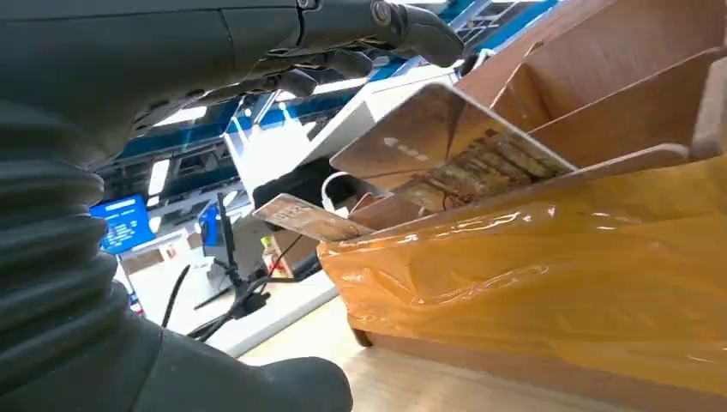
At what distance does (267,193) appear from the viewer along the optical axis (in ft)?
2.864

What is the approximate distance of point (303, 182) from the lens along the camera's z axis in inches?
34.15

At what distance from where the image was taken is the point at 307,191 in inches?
34.05

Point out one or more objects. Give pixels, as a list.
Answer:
- card (445, 145)

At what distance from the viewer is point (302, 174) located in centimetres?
86.8
